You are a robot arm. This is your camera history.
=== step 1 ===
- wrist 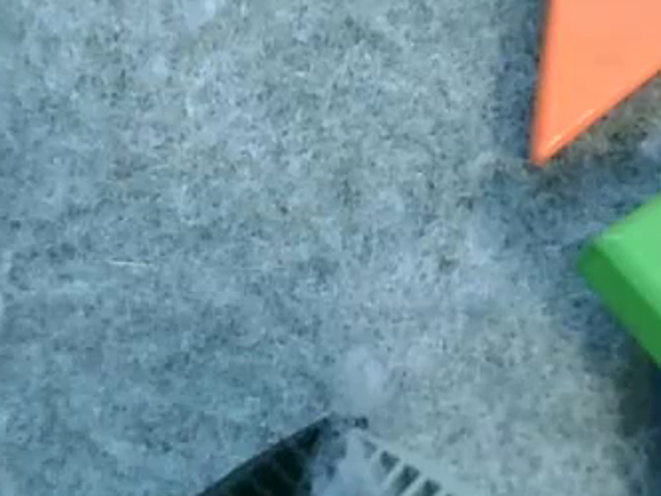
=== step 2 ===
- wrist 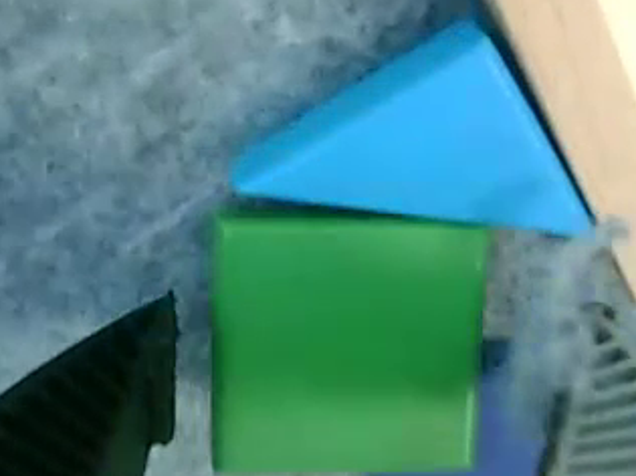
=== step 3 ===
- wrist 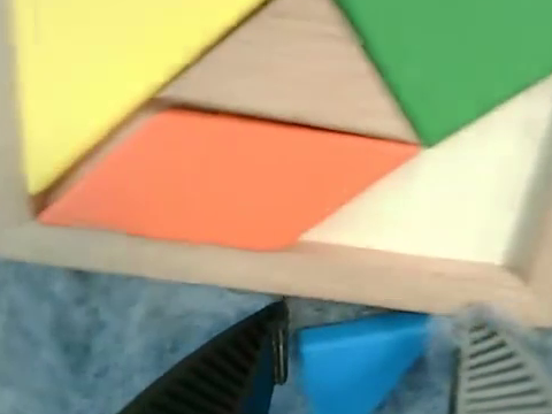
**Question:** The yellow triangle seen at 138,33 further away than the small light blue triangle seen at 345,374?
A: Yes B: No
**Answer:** B

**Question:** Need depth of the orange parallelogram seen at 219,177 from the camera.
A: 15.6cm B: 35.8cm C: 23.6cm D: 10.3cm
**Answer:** D

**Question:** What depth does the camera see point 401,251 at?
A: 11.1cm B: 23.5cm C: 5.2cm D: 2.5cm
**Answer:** A

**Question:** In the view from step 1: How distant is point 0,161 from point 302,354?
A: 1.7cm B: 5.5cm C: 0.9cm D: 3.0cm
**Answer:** B

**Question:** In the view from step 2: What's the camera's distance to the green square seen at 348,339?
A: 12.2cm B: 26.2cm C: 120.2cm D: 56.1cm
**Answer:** A

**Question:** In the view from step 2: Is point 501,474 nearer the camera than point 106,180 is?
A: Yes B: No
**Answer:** B

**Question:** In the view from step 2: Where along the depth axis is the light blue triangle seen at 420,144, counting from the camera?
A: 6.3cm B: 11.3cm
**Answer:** B

